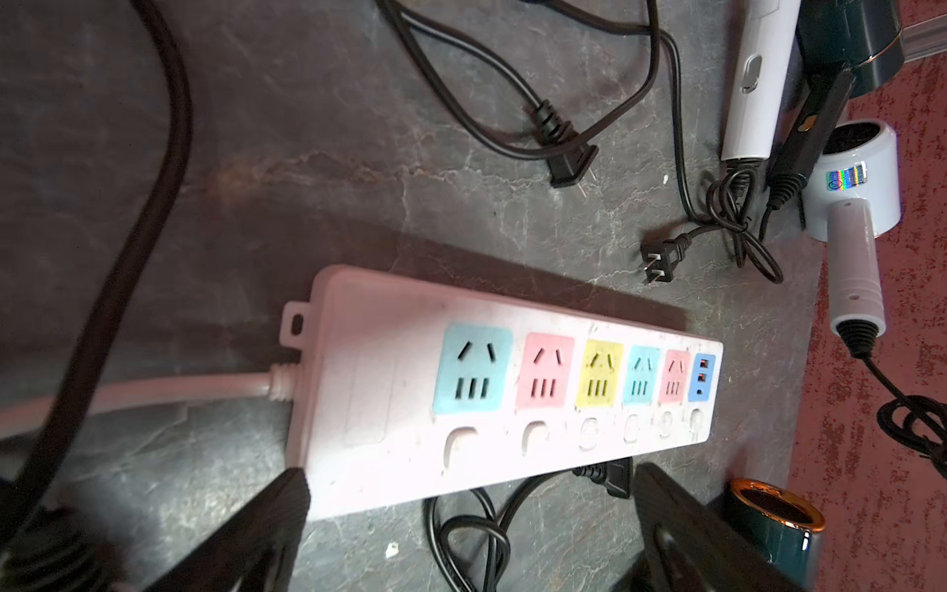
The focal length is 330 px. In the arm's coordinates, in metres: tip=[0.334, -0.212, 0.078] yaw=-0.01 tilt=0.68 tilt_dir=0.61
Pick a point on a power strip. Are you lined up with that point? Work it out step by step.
Power strip: pixel (458, 389)
Going straight down, the gripper lands at: (418, 429)
Offset right in the image ≈ 0.018 m
Offset up in the image ≈ 0.011 m
Image right, in the arm's axes = (cos(yaw), sin(yaw)) = (cos(-0.01), sin(-0.01)) = (1.000, -0.010)
Image up, in the arm's axes = (-sin(yaw), cos(yaw)) = (0.010, 1.000)
Move = offset right × image right + offset up × image up = 0.018 × (1.000, -0.010) + 0.011 × (0.010, 1.000) = (0.018, 0.011) m
New position = tip + move = (0.334, -0.212) + (0.018, 0.011) = (0.352, -0.201) m
Distance to move = √(0.018² + 0.011²) = 0.021 m
Lined up (within 0.02 m)? 0.021 ≥ 0.02, so no
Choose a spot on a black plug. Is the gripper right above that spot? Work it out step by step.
Black plug: pixel (570, 165)
Going straight down, the gripper lands at: (418, 429)
Offset right in the image ≈ 0.095 m
Offset up in the image ≈ 0.106 m
Image right, in the arm's axes = (cos(yaw), sin(yaw)) = (cos(-0.01), sin(-0.01)) = (1.000, -0.010)
Image up, in the arm's axes = (-sin(yaw), cos(yaw)) = (0.010, 1.000)
Move = offset right × image right + offset up × image up = 0.095 × (1.000, -0.010) + 0.106 × (0.010, 1.000) = (0.096, 0.105) m
New position = tip + move = (0.334, -0.212) + (0.096, 0.105) = (0.430, -0.107) m
Distance to move = √(0.096² + 0.105²) = 0.142 m
Lined up (within 0.02 m)? 0.142 ≥ 0.02, so no
